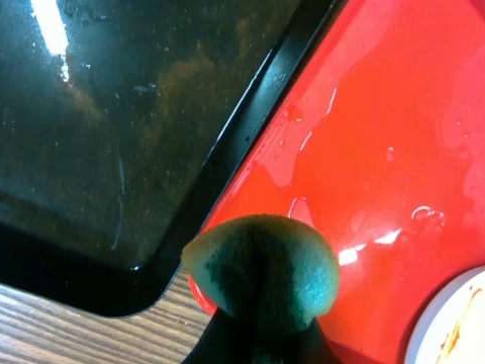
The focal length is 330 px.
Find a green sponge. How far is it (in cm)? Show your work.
Pixel: (260, 263)
Edge pixels: (228, 221), (309, 323)
Size in the image = sqrt((309 - 228)^2 + (323 - 221)^2) = 130 px
Real size: about 3.0 cm
Distance = focal length * real size / size in the image = 330 * 3.0 / 130 = 7.6 cm
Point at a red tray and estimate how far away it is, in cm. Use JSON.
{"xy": [432, 104], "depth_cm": 25.0}
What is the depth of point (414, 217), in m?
0.270
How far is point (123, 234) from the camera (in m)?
0.204
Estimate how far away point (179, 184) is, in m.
0.207
